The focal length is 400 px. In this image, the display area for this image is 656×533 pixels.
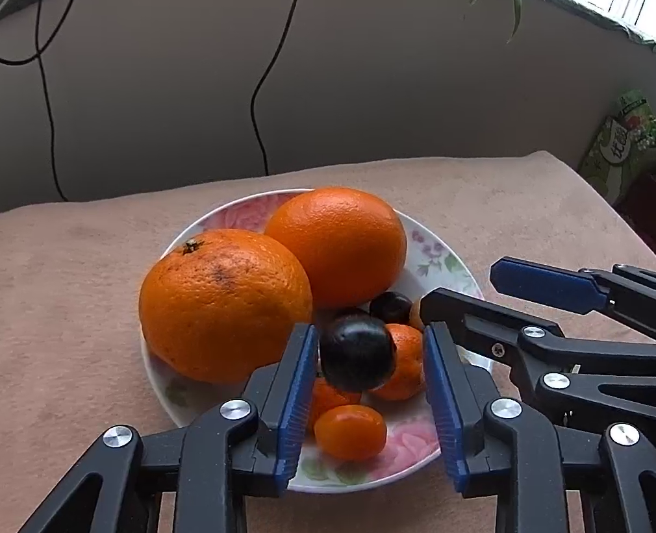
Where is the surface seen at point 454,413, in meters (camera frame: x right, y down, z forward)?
(0.026, 0.031, 0.077)

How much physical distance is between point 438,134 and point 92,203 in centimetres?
43.3

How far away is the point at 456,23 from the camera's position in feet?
1.278

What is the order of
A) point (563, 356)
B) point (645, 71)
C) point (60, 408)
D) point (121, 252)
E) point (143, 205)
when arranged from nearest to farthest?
point (563, 356) < point (60, 408) < point (121, 252) < point (143, 205) < point (645, 71)

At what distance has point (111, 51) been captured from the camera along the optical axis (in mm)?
293

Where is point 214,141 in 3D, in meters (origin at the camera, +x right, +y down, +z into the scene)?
(-0.124, -0.131, 0.403)

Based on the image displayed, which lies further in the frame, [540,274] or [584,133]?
[584,133]

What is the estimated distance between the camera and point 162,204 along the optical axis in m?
0.270

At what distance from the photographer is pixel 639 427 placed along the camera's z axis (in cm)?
6.6

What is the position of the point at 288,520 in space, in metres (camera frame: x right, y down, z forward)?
(-0.020, 0.111, 0.149)

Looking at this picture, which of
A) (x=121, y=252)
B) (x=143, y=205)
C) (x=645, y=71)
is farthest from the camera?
(x=645, y=71)

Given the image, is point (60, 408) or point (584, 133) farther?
point (584, 133)

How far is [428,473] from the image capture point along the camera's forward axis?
0.168 meters

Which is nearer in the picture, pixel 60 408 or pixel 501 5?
pixel 60 408

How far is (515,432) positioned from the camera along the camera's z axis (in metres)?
0.067

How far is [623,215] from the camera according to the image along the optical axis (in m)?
0.645

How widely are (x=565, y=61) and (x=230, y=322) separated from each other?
24.70 inches

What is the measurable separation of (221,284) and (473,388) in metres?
0.088

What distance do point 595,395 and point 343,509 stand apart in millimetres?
124

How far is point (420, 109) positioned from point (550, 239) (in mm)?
256

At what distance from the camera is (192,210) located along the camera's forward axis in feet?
0.888

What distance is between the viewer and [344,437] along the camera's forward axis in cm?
14.3

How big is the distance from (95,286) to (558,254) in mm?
340
